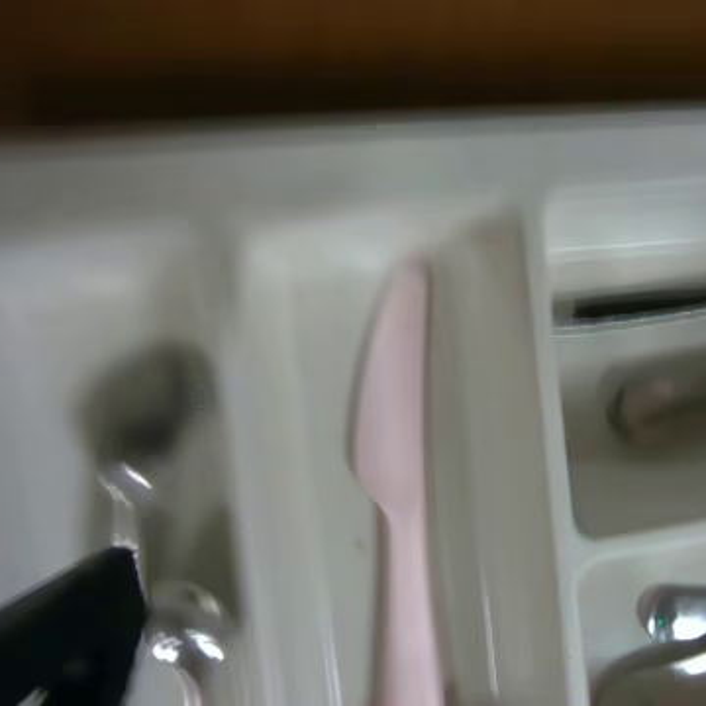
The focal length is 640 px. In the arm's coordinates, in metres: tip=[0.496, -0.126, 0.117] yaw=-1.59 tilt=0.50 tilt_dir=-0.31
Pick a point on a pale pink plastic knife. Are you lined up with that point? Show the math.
Pale pink plastic knife: pixel (389, 452)
Where the gripper would land: (382, 464)
Gap right in the picture: about 0.002 m
Gap up in the picture: about 0.005 m
Picture right, in the arm's axes = (cos(yaw), sin(yaw)) = (cos(-1.59), sin(-1.59)) = (-0.019, -1.000)
Picture up, in the arm's axes = (-sin(yaw), cos(yaw)) = (1.000, -0.019)
Move = gap right * picture right + gap up * picture up = 0.002 * (-0.019, -1.000) + 0.005 * (1.000, -0.019) = (0.005, -0.002) m
Target = tip + move = (0.496, -0.126) + (0.005, -0.002) = (0.501, -0.128) m
Distance to move = sqrt(0.005^2 + (-0.002)^2) = 0.005 m
Lined up (within 0.02 m)? 0.005 < 0.02, so yes
